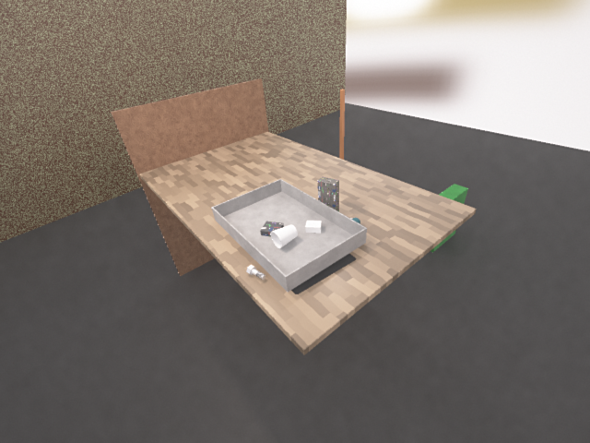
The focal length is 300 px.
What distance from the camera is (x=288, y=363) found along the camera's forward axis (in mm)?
1821

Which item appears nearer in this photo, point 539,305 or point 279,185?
point 279,185

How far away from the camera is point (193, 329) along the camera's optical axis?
2074 mm

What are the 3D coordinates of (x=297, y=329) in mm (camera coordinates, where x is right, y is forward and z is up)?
(7, 923, -332)

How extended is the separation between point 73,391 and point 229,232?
1476mm

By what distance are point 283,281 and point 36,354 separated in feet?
6.778

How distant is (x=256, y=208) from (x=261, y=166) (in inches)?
19.69

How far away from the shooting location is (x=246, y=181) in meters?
1.765

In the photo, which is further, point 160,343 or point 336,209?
point 160,343

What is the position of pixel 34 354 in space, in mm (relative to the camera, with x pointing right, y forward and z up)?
(-1747, 2004, -894)

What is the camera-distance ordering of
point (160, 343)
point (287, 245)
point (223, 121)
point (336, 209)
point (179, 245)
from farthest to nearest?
point (179, 245) → point (223, 121) → point (160, 343) → point (336, 209) → point (287, 245)

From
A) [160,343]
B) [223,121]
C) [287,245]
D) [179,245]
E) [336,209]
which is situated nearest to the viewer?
[287,245]

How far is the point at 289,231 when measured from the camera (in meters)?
1.222

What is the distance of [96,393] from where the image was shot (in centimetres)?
175.9

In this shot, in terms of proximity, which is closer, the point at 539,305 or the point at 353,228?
the point at 353,228

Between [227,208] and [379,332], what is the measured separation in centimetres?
127.4

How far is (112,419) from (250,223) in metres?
1.355

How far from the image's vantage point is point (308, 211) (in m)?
1.444

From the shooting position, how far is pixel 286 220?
140.2cm

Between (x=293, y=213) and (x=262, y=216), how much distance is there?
15.2 centimetres

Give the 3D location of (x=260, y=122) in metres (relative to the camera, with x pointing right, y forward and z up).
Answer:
(-0.277, 2.391, 0.793)

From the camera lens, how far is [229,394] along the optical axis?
5.566 ft

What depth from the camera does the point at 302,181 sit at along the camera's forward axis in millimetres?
1710
